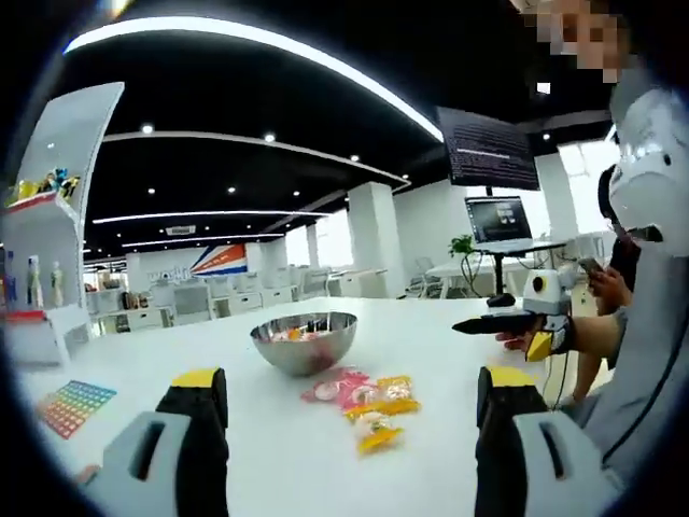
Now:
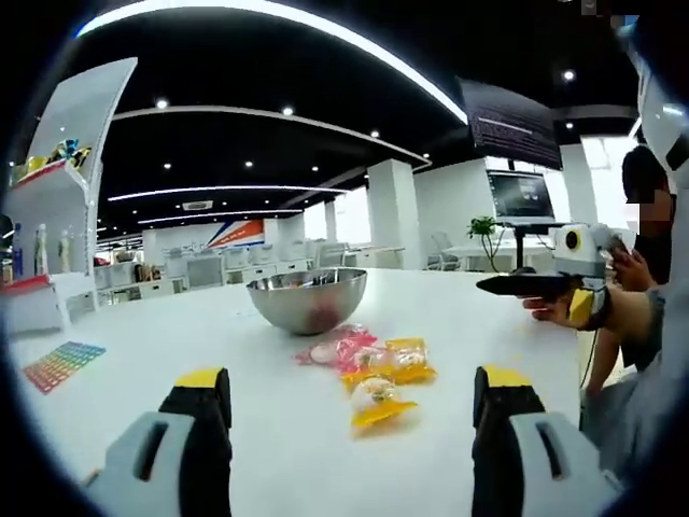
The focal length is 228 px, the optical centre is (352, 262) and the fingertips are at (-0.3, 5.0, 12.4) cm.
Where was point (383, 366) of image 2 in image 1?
[376, 401]
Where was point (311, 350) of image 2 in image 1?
[315, 390]
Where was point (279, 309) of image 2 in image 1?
[283, 357]
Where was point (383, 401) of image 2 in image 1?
[379, 429]
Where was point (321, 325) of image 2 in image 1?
[319, 368]
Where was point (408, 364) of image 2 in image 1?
[396, 399]
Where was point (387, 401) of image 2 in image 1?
[381, 429]
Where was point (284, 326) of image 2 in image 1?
[287, 370]
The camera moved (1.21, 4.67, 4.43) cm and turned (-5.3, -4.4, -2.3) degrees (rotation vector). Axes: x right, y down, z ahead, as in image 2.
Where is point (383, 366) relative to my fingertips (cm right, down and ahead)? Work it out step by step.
Same point in image 1: (376, 401)
Lens distortion: too large to triangulate
Depth by eye: about 21.2 cm
Right of the camera: about 3.1 cm
Down from the camera: about 10.4 cm
From the fingertips = (right, down, depth) - fingertips = (3.1, 10.4, 21.2) - (-0.3, 5.0, 12.4) = (3.4, 5.4, 8.8) cm
If I closed now, would that point be between the fingertips? no
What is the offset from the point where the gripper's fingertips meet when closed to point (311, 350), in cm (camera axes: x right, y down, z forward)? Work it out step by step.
Same point in image 1: (315, 390)
Lens distortion: too large to triangulate
Depth by eye: about 26.1 cm
Right of the camera: about -5.0 cm
Down from the camera: about 10.7 cm
From the fingertips = (right, down, depth) - fingertips = (-5.0, 10.7, 26.1) - (-0.3, 5.0, 12.4) = (-4.7, 5.7, 13.7) cm
If I closed now, would that point be between the fingertips? no
